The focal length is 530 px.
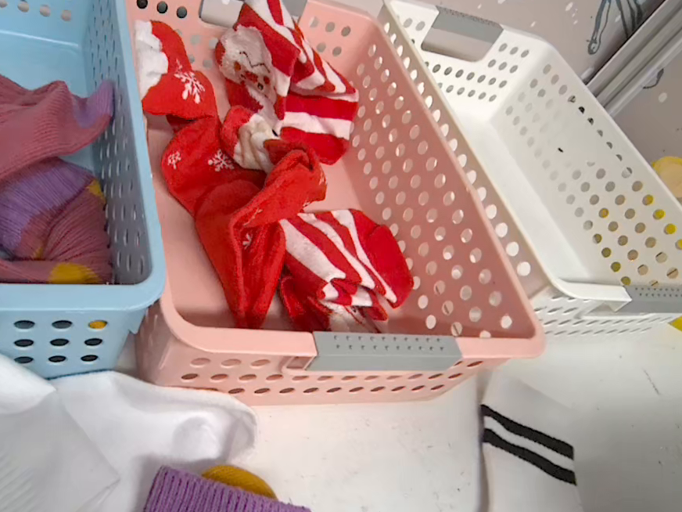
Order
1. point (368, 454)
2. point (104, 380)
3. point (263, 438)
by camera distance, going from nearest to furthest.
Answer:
point (104, 380) < point (263, 438) < point (368, 454)

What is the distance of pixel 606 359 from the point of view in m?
0.482

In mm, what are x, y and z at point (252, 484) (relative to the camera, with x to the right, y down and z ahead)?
(-42, 102, 238)

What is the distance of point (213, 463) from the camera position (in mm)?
248

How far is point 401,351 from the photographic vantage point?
246 mm

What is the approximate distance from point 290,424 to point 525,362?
8.35 inches

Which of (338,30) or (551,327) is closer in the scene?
(551,327)

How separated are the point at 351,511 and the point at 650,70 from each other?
2.395ft

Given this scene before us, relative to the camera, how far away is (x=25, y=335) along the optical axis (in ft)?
0.635

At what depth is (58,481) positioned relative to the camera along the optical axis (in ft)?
0.612

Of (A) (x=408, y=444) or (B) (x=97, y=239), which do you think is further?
(A) (x=408, y=444)

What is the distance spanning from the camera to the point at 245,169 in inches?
14.64

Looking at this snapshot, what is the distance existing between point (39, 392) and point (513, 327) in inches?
9.87

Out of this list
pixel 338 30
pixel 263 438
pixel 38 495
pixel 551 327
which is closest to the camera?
pixel 38 495

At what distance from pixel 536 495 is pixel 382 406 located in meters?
0.109

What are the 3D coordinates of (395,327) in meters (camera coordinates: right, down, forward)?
(0.034, 0.047, 0.372)

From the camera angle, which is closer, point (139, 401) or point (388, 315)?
point (139, 401)

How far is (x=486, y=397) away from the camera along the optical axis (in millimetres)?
384

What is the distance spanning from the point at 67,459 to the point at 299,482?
0.412 ft

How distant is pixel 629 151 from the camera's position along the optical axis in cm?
53.6

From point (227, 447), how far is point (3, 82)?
0.875 feet

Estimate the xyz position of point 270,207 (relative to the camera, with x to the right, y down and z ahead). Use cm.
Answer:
(-4.3, -2.6, 31.1)

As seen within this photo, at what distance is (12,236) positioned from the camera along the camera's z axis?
24.2 centimetres
